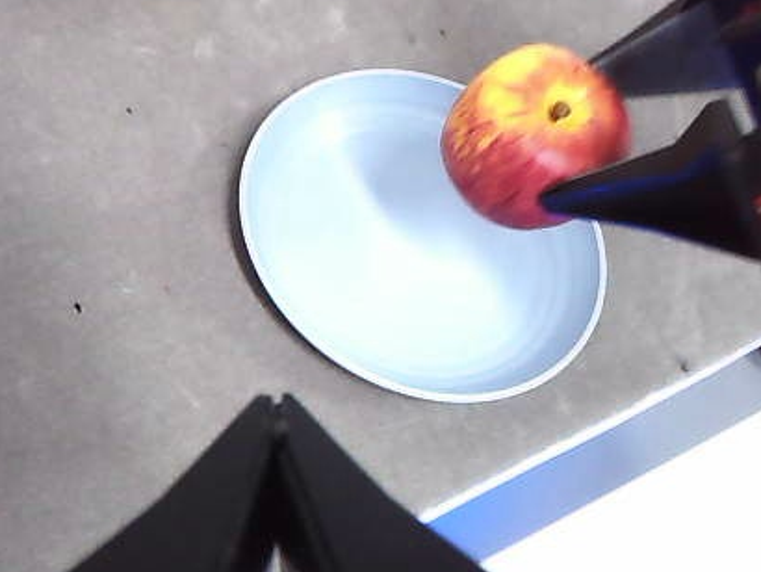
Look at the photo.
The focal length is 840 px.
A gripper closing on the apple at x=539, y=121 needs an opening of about 7.3 cm.
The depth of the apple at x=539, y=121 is 33.8 cm.
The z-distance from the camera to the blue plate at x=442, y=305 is 43.2 cm.
